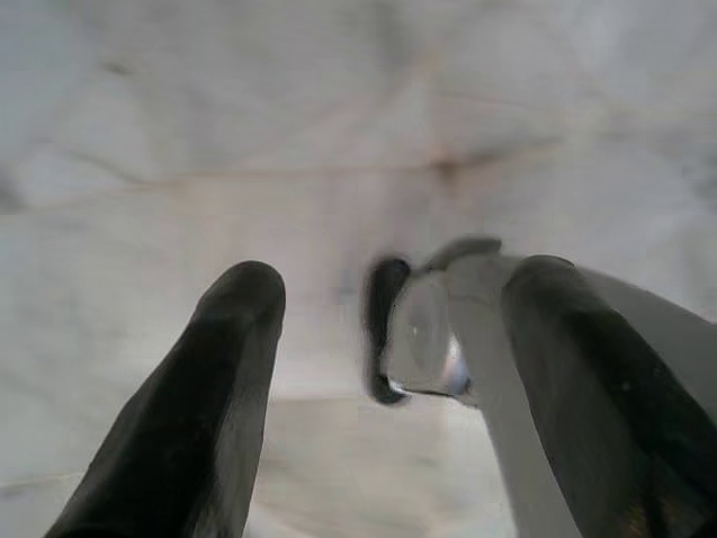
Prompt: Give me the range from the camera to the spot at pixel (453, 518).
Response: around 0.651 m

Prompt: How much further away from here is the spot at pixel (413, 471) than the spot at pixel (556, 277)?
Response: around 0.552 m

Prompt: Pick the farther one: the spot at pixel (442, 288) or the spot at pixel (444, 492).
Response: the spot at pixel (444, 492)

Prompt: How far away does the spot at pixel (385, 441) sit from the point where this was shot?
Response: around 0.638 m

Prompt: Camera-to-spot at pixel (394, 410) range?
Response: around 0.633 m

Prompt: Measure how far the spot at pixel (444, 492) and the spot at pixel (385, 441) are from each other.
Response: around 0.116 m

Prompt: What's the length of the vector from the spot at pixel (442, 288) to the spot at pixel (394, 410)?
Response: around 0.409 m

